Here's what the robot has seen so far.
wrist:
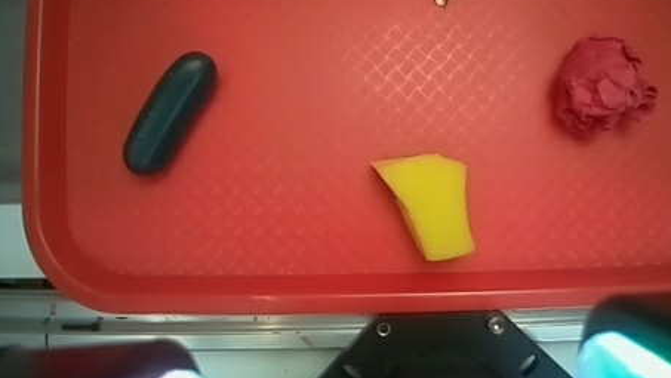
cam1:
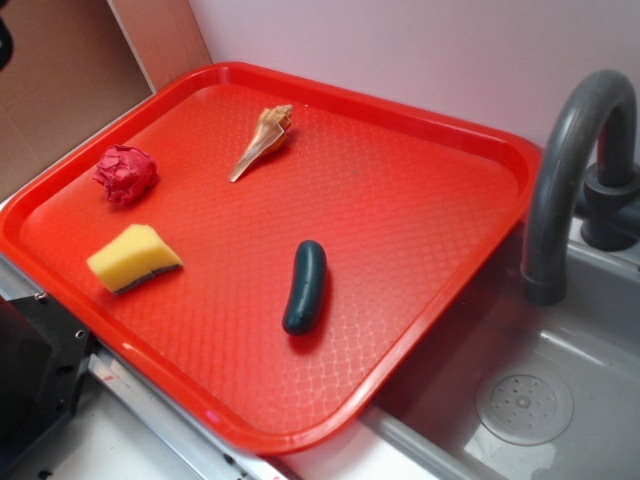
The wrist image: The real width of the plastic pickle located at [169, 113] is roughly 28 mm.
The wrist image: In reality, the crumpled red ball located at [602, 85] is 48 mm wide.
